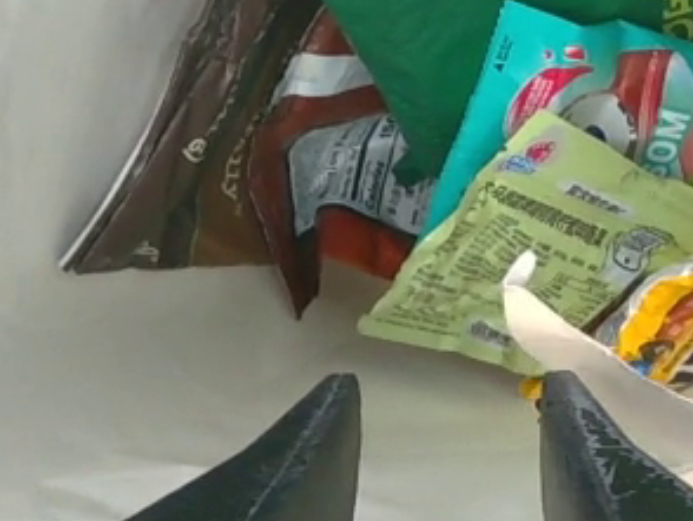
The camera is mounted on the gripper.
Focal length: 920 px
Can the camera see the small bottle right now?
No.
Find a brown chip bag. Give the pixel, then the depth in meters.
(206, 159), 0.28 m
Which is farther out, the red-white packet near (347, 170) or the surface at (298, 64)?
The red-white packet near (347, 170).
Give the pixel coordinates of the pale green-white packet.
(536, 241)
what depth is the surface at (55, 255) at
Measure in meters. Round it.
Approx. 0.27 m.
